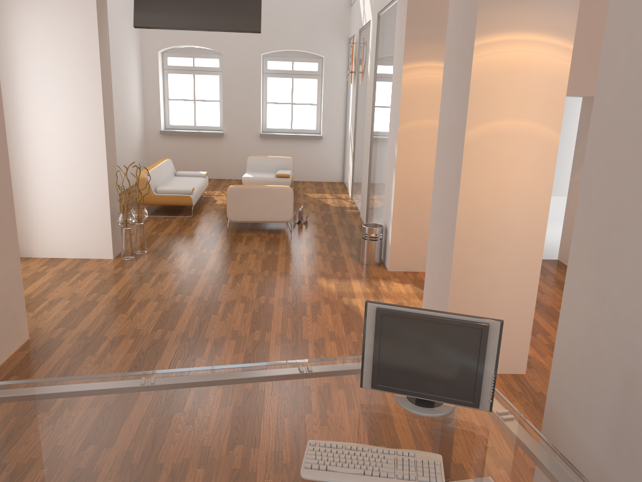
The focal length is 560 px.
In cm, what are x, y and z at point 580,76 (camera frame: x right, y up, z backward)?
(272, 173, -584)

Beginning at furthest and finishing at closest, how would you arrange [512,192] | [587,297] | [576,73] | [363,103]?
[363,103] > [576,73] > [512,192] > [587,297]

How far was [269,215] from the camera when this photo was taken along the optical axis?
7690mm

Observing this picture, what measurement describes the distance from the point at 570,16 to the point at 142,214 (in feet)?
15.9

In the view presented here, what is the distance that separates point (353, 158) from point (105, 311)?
6.33 metres

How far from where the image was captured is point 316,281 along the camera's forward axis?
19.3 ft

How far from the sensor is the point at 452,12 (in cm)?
394

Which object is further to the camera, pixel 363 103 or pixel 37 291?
pixel 363 103

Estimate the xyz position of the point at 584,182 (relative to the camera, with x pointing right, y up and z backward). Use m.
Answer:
(1.00, 0.22, -2.12)

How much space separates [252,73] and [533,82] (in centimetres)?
888

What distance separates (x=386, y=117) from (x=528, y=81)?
11.0 ft

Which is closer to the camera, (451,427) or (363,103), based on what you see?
(451,427)

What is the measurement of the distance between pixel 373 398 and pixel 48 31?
537 cm

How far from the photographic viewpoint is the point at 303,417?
214cm

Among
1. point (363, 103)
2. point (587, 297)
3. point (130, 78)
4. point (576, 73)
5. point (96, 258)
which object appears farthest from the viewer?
point (130, 78)

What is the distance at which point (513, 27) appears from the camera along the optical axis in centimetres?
344

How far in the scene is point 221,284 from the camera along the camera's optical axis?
5696 millimetres

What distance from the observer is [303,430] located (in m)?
2.06

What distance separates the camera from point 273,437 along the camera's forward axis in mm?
2005

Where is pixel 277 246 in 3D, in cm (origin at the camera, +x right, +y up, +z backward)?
(-56, -7, -715)

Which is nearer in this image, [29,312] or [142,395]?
[142,395]

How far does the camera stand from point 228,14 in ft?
20.1

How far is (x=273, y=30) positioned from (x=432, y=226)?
8.37m
